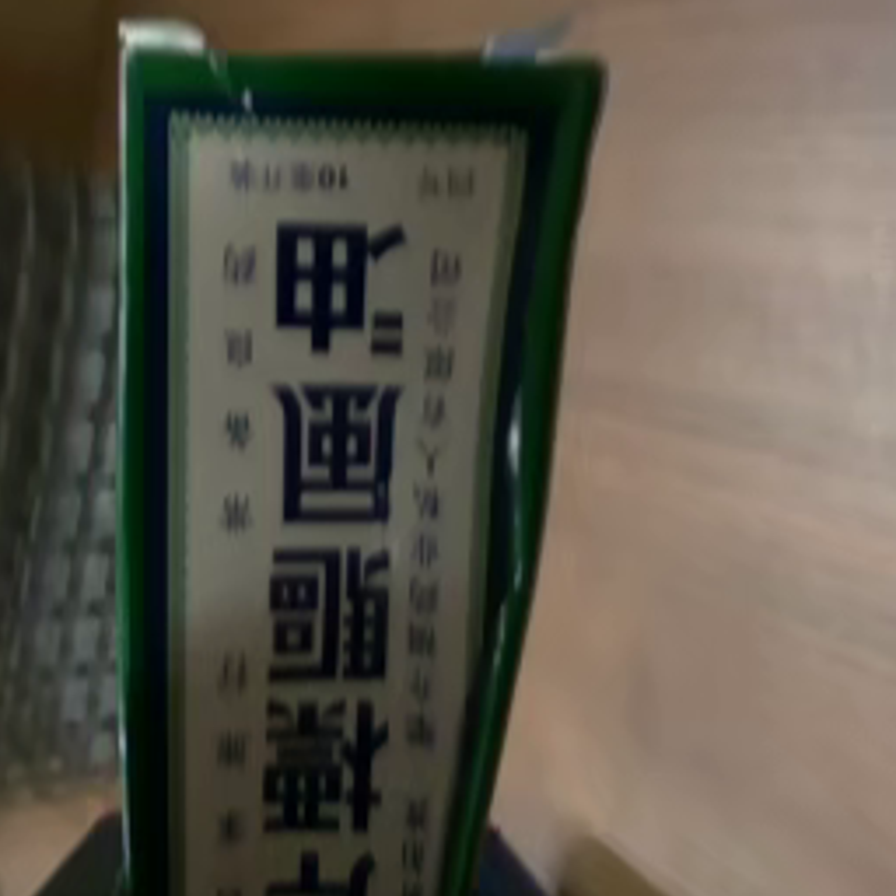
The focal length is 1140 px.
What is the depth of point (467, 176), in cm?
6.8
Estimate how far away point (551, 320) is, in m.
0.071
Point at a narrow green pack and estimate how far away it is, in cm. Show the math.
Position in the image: (355, 187)
Opposite edges: (119, 565), (532, 575)
Apparent span = sqrt((532 - 119)**2 + (575 - 565)**2) = 413 px
Actual span ~ 2.7 cm
Distance = focal length * actual span / apparent span = 1140 * 2.7 / 413 = 7.5 cm
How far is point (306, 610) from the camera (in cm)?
7.3
